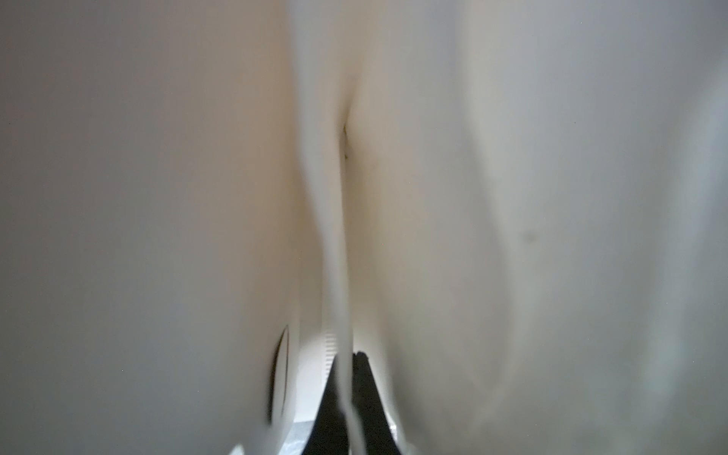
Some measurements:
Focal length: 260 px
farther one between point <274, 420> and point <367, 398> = point <274, 420>
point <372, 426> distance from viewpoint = 6.2 centimeters
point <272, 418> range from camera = 11.6 centimeters
